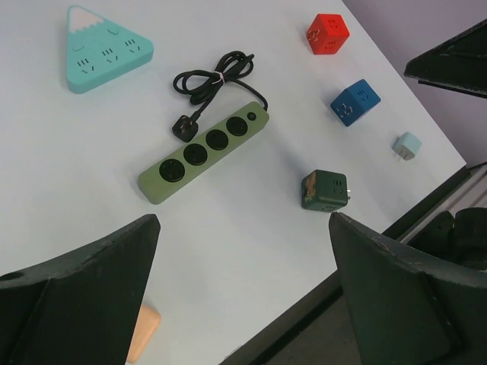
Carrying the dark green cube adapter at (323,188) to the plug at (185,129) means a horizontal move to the left in the frame.
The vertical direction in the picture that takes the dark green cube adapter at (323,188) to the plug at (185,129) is up.
